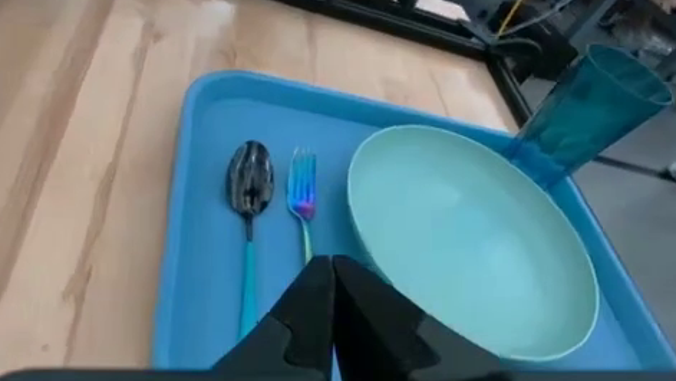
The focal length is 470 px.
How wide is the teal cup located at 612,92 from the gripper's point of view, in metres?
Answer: 0.074
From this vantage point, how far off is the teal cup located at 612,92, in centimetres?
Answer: 41.3
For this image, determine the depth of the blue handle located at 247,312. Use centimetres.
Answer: 32.4
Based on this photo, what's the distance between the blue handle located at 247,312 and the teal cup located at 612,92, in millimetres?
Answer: 374
